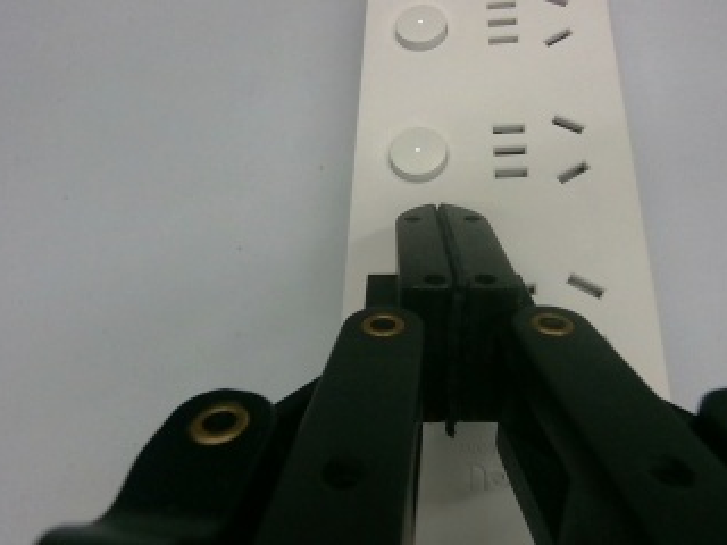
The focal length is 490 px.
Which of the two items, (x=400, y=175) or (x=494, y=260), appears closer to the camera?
(x=494, y=260)

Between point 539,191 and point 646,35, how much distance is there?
0.097 meters

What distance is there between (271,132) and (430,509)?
14.1 centimetres

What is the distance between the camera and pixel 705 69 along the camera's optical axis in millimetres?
154

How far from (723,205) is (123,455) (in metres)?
0.188

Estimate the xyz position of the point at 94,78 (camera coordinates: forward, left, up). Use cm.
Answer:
(21.4, 11.1, 8.1)

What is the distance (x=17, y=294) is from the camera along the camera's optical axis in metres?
0.177

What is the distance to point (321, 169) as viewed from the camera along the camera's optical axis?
17.1 centimetres

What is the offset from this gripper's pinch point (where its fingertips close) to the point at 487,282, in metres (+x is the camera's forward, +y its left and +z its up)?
(-0.028, -0.002, 0.000)

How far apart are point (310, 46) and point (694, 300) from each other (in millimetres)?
162

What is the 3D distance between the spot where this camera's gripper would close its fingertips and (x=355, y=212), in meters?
0.031

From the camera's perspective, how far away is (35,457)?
15.2 cm

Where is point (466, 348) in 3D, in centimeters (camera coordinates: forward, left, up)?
(8.1, -1.7, -1.3)

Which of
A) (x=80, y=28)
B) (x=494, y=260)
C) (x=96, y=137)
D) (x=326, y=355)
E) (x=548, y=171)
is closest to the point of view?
(x=494, y=260)

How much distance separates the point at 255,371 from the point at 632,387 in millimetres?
110

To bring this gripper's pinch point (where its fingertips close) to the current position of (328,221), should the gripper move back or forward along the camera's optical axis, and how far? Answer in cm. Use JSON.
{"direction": "forward", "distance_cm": 5.2}

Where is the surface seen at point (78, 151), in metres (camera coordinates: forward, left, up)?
(0.199, 0.109, 0.047)

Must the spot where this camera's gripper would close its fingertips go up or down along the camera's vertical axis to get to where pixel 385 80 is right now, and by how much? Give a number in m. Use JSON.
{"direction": "up", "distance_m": 0.057}

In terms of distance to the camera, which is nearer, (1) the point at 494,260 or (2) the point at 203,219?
(1) the point at 494,260

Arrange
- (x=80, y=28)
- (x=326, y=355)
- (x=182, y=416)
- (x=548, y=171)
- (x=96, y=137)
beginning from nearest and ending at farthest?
1. (x=182, y=416)
2. (x=548, y=171)
3. (x=326, y=355)
4. (x=96, y=137)
5. (x=80, y=28)

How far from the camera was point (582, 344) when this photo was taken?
0.069 meters

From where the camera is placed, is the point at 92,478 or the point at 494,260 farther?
the point at 92,478

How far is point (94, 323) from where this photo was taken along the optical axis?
0.165 m

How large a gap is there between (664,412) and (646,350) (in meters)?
0.047

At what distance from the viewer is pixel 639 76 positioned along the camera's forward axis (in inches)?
6.23

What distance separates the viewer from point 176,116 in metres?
0.195

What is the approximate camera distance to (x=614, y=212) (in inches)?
4.36
